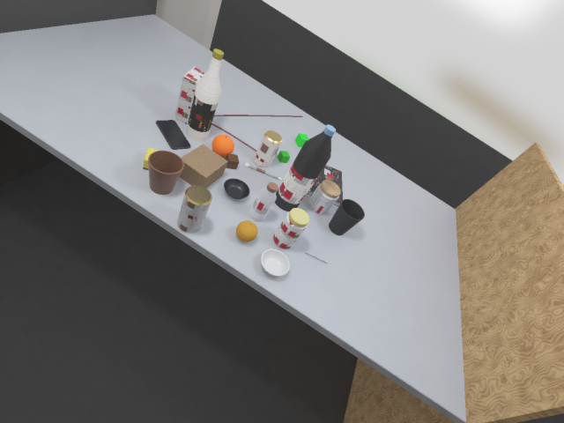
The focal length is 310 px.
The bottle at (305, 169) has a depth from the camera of 916 mm.
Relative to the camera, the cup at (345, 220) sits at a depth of 1004 mm.
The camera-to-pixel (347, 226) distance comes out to 1018 mm.
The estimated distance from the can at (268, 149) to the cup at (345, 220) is 356 mm.
